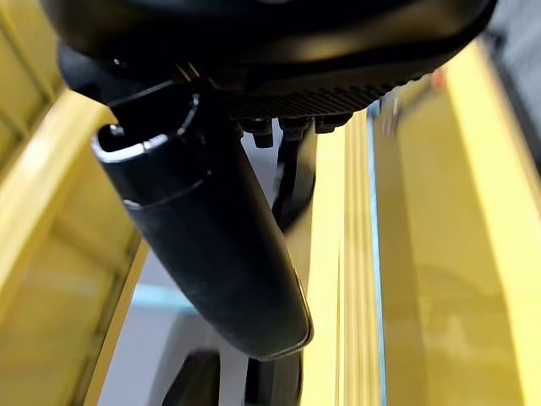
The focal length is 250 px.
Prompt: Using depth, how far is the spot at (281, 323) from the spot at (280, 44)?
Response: roughly 8.9 cm

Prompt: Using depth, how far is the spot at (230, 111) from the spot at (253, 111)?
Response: roughly 0.7 cm

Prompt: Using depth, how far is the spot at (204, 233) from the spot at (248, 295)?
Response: roughly 2.8 cm

